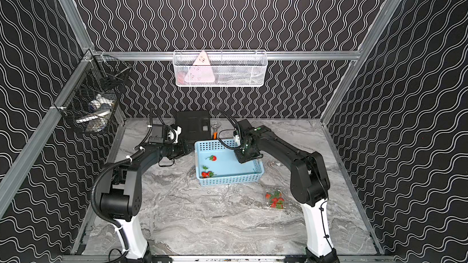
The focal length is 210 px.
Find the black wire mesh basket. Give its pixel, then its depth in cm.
(90, 105), 84.9 cm
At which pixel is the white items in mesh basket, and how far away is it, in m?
(99, 108), 0.873 m
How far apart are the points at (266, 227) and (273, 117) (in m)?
0.66
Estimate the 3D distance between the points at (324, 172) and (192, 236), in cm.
54.2
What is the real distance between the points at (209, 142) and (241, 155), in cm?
19.6
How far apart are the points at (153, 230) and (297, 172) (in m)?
0.60
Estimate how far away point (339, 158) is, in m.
1.12
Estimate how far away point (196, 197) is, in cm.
93.0
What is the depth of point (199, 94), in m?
1.15
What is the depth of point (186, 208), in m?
0.90
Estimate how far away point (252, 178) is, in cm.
94.1
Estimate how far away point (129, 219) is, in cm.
53.2
